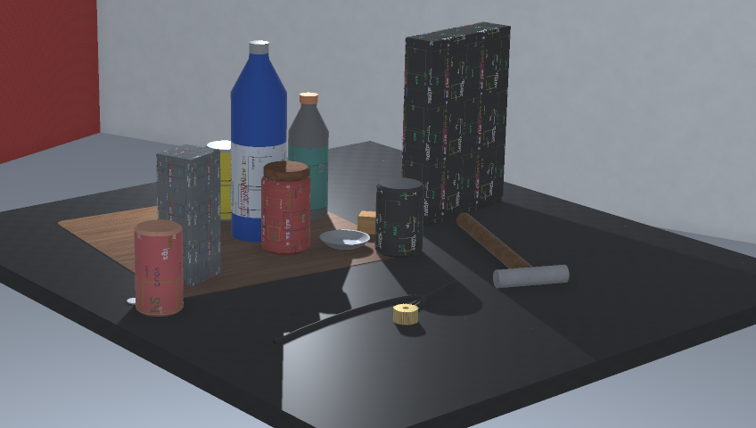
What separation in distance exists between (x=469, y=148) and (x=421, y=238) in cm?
26.0

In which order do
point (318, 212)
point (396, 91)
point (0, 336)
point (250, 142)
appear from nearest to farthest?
1. point (250, 142)
2. point (318, 212)
3. point (0, 336)
4. point (396, 91)

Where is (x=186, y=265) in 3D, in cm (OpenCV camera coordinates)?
(-27.7, 7.4, 235.5)

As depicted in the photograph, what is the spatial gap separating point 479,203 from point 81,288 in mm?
746

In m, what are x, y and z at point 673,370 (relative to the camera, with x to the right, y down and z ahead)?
(0.827, 0.438, 4.552)

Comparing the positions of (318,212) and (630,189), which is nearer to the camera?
(318,212)

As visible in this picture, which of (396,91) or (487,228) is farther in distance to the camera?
(396,91)

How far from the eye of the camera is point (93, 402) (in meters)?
4.249

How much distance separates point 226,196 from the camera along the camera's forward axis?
8.707ft

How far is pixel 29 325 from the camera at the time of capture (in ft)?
15.687

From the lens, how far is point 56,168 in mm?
6441

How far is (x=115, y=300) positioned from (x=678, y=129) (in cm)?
374.6

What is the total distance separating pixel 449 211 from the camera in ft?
8.884

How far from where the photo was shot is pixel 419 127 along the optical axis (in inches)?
103.75

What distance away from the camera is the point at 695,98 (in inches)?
223.51

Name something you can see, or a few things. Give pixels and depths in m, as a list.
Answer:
- bottle [255, 138]: 2.518 m
- can [399, 217]: 2.484 m

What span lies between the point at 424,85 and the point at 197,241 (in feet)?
1.609

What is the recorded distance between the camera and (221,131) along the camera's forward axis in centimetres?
670.9
